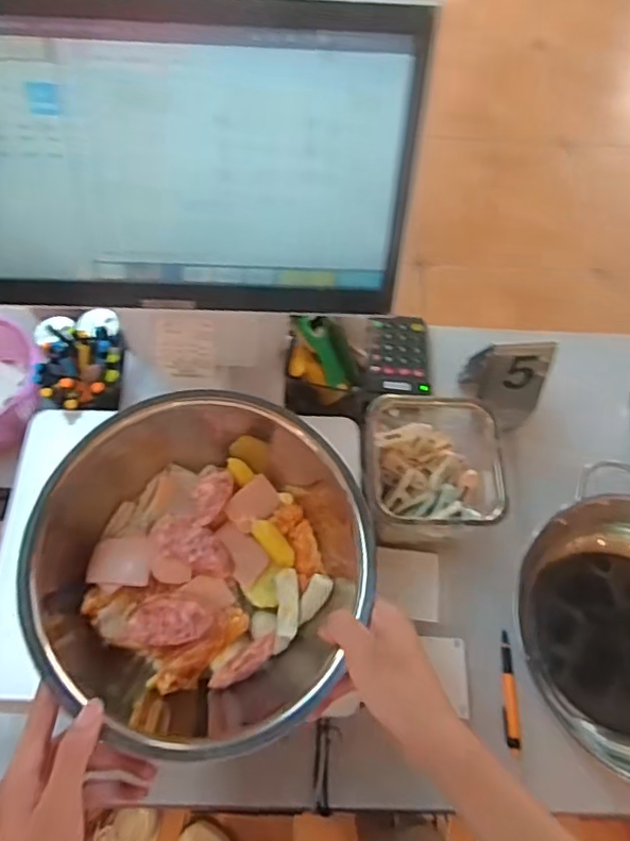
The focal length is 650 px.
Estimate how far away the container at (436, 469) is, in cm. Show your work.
Edge pixels: (433, 397), (433, 543)
True span across the view ~ 18.1 cm
Apparent span = 543 - 397 = 146 px
Distance from the camera = focal length * true span / apparent span = 650 * 18.1 / 146 = 80.6 cm
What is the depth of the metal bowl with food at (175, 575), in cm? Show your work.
Edge pixels: (202, 391), (202, 758)
True span across the view ~ 31.3 cm
Apparent span = 758 - 391 = 367 px
Distance from the camera = focal length * true span / apparent span = 650 * 31.3 / 367 = 55.4 cm
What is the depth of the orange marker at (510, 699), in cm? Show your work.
Edge pixels: (503, 629), (514, 753)
True span across the view ~ 14.4 cm
Apparent span = sqrt((514 - 503)**2 + (753 - 629)**2) = 124 px
Distance from the camera = focal length * true span / apparent span = 650 * 14.4 / 124 = 75.5 cm
